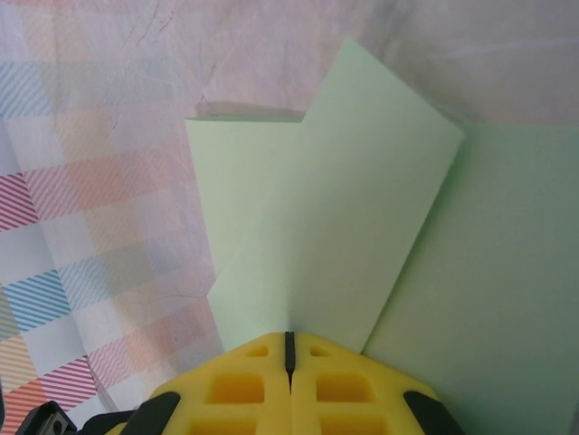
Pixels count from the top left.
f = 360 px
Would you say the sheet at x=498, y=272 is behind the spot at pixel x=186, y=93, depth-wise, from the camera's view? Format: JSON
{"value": false}
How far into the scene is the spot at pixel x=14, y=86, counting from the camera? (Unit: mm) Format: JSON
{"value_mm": 347}
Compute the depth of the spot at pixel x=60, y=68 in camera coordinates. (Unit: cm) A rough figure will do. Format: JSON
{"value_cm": 20}
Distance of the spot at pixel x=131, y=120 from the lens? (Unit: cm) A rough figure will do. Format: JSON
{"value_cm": 14}
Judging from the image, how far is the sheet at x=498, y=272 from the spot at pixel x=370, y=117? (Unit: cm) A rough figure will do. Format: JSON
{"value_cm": 3}
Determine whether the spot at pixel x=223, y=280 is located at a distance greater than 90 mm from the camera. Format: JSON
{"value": true}
